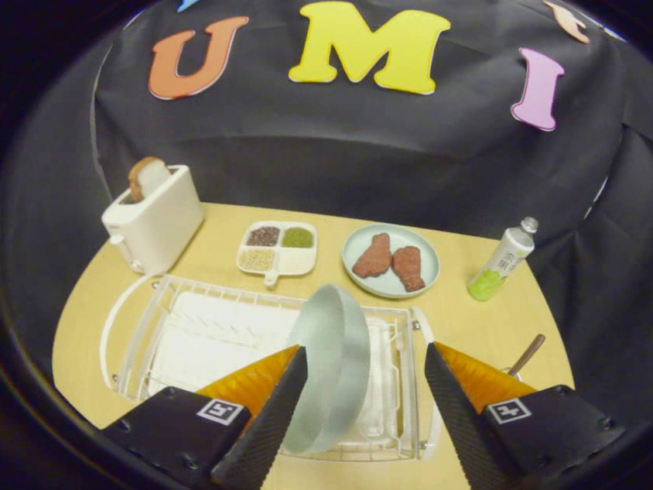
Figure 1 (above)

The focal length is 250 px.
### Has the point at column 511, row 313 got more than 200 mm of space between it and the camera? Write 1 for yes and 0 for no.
1

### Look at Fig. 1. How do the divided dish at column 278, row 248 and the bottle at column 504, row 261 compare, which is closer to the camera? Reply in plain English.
Of the bottle at column 504, row 261 and the divided dish at column 278, row 248, the one nearer the lens is the bottle.

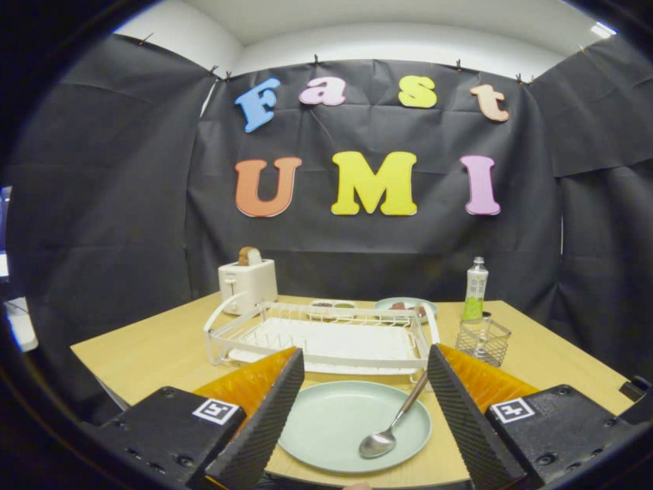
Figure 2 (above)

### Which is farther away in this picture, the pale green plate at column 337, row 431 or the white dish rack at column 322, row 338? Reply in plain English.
Of the pale green plate at column 337, row 431 and the white dish rack at column 322, row 338, the one farther from the camera is the white dish rack.

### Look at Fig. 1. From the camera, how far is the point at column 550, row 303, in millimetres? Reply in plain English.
As far as I can tell, the point at column 550, row 303 is 670 mm from the camera.

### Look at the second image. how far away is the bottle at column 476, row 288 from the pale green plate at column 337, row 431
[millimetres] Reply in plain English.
A string stretched from the pale green plate at column 337, row 431 to the bottle at column 476, row 288 would measure 547 mm.

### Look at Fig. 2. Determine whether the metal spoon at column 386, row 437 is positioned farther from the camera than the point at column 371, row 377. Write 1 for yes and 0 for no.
0

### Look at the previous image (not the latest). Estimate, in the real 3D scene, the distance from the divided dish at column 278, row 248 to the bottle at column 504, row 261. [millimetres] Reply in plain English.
Measured in 3D, the distance from the divided dish at column 278, row 248 to the bottle at column 504, row 261 is 427 mm.

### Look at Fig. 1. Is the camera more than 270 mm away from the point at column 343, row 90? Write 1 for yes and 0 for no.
1

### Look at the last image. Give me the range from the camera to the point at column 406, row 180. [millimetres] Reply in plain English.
The camera sees the point at column 406, row 180 at a depth of 948 mm.

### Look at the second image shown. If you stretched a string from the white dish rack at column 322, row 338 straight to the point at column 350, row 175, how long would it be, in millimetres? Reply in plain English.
The 3D distance between the white dish rack at column 322, row 338 and the point at column 350, row 175 comes to 745 mm.

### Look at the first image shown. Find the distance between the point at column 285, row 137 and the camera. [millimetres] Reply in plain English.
The distance from the camera to the point at column 285, row 137 comes out to 567 mm.

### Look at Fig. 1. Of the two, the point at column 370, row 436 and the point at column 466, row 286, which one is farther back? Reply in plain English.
As for the point at column 370, row 436 and the point at column 466, row 286, the farther away is the point at column 466, row 286.

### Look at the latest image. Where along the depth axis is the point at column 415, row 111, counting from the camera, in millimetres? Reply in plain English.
The z-distance from the camera to the point at column 415, row 111 is 936 mm.

